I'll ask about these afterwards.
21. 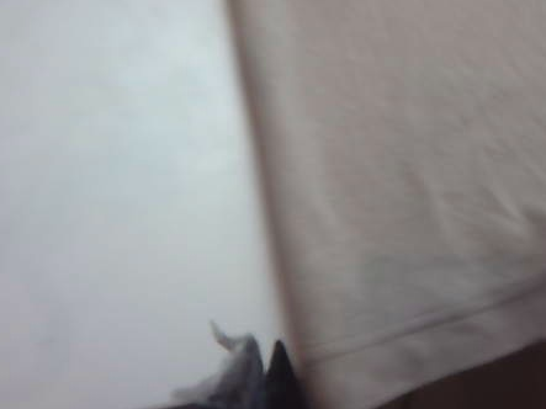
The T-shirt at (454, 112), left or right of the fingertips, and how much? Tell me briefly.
Around 7.9 cm right.

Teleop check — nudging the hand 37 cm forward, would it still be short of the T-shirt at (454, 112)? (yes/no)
no

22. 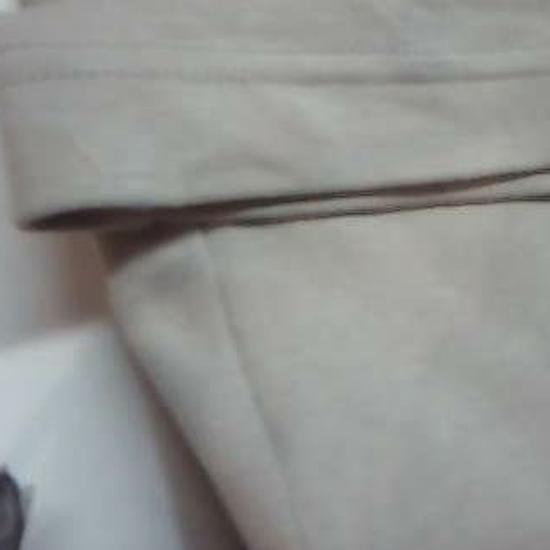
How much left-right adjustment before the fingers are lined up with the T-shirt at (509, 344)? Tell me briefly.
3.2 cm right, roughly.

